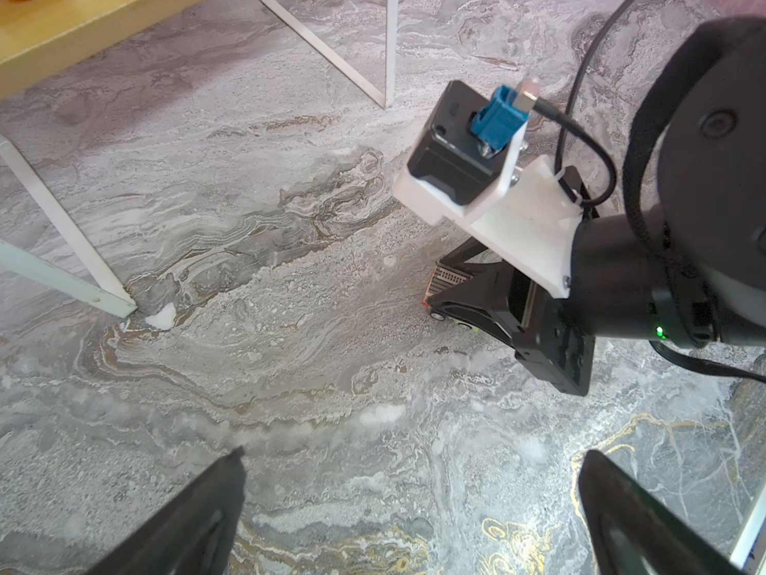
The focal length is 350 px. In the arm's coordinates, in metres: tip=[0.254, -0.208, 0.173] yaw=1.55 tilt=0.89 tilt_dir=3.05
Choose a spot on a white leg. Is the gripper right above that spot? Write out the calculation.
White leg: at (19, 263)
Spot straight below the gripper: (391, 448)
Gap right in the image ≈ -0.201 m
Gap up in the image ≈ 0.085 m
Image right, in the arm's axes = (cos(yaw), sin(yaw)) = (cos(1.55), sin(1.55)) = (0.021, 1.000)
Image up, in the arm's axes = (-sin(yaw), cos(yaw)) = (-1.000, 0.021)
Move = gap right * image right + gap up * image up = -0.201 * (0.021, 1.000) + 0.085 * (-1.000, 0.021) = (-0.089, -0.199) m
Goal = tip + move = (0.254, -0.208) + (-0.089, -0.199) = (0.165, -0.407) m
Distance to move = sqrt((-0.089)^2 + (-0.199)^2) = 0.218 m
Lined up (within 0.02 m)? 0.218 >= 0.02, so no
